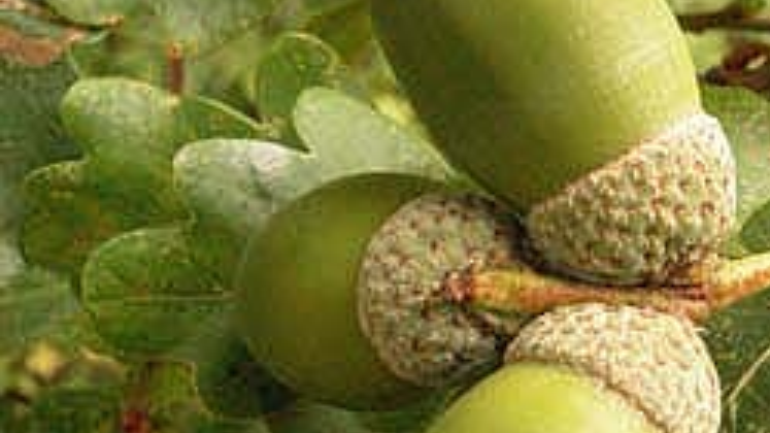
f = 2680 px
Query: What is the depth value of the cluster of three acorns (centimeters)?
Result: 15.4
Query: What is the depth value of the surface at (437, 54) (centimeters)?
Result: 16.0
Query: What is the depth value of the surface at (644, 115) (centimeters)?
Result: 16.1
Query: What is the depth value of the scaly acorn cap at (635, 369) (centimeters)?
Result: 15.6
